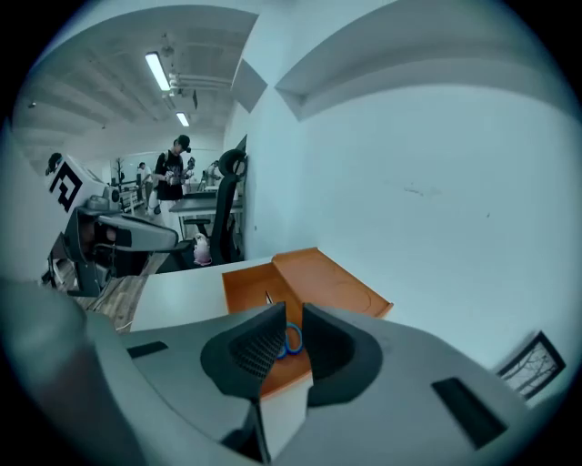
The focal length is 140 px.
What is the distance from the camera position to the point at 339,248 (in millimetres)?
507

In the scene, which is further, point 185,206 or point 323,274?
point 185,206

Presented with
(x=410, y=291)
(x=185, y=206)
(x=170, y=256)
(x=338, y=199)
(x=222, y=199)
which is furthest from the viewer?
(x=185, y=206)

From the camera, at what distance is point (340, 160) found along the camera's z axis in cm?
46.2

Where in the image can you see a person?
(173,173)

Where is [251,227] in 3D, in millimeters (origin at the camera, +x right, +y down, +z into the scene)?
(-256, -37, 853)

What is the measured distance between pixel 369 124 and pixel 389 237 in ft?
1.19

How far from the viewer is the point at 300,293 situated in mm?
253

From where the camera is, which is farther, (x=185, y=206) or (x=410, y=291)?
(x=185, y=206)

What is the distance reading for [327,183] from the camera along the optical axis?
0.53 meters

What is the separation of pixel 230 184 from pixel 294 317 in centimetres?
76.5

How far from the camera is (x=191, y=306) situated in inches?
9.80

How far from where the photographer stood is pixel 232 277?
30.0cm

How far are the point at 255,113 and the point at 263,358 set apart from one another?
41.89 inches

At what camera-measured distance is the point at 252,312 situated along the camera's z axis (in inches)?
3.43

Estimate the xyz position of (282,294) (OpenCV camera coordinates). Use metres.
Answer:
(-0.023, 0.150, 0.322)

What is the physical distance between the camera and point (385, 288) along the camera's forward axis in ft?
1.16

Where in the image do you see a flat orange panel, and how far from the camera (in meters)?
[332,284], 0.281 meters

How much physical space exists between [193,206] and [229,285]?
49.10 inches
